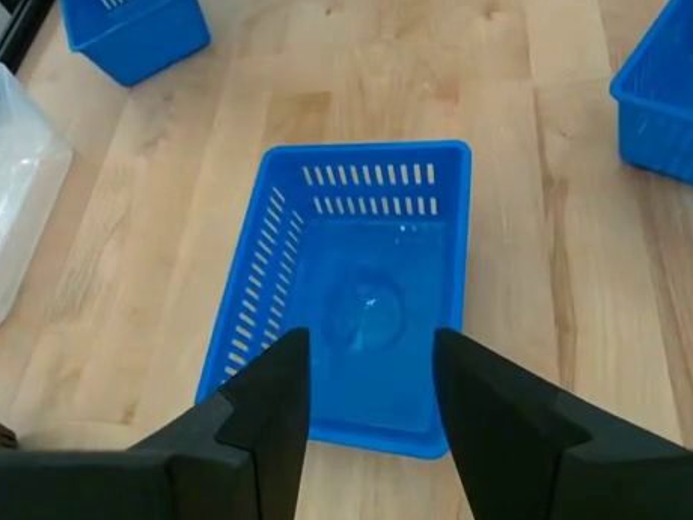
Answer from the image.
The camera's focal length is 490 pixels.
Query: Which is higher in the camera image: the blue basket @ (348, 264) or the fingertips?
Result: the blue basket @ (348, 264)
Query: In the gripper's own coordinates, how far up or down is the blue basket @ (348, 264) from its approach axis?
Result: down 4.1 centimeters
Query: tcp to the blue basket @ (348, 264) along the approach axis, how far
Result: 17.8 centimeters
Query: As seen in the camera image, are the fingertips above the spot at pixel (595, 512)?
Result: yes
